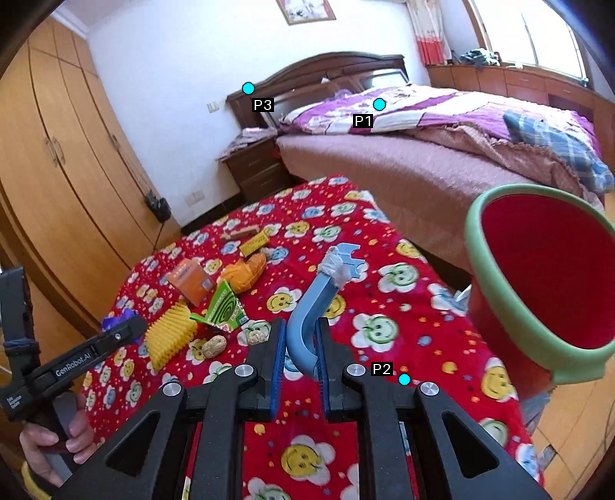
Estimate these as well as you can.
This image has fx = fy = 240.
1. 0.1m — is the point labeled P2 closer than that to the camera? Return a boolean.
False
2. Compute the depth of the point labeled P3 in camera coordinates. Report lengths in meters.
1.59m.
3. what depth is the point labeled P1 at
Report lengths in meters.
1.43m.
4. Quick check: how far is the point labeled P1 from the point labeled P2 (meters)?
1.88m.
